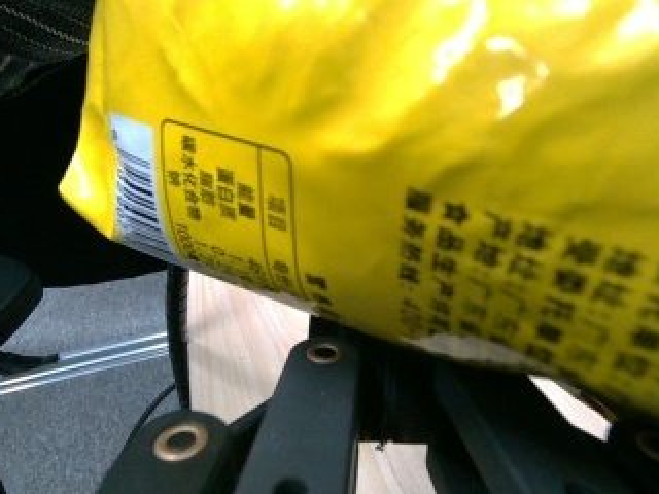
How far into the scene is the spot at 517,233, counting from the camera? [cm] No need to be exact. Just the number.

6

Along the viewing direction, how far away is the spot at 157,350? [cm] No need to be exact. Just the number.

113

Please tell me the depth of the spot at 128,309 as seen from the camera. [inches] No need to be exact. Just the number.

50

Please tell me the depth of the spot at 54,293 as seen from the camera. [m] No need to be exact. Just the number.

1.36

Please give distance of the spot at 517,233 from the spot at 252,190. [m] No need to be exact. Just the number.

0.04

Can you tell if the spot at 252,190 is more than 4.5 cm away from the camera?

Yes

